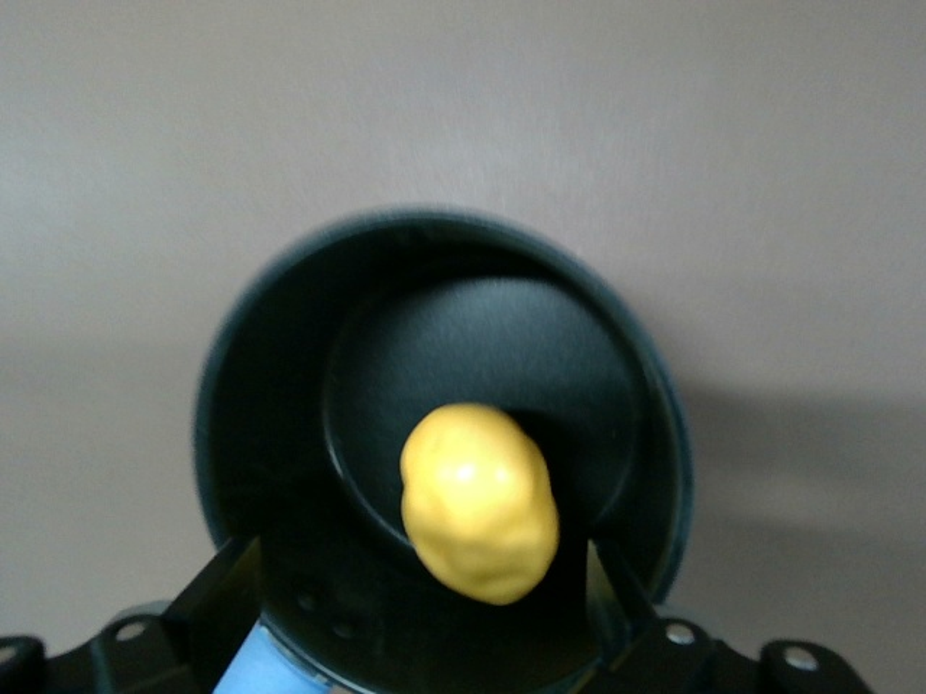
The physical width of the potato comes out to 6.1 centimeters.
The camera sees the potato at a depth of 20.8 centimeters.
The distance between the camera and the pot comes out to 25.1 centimeters.
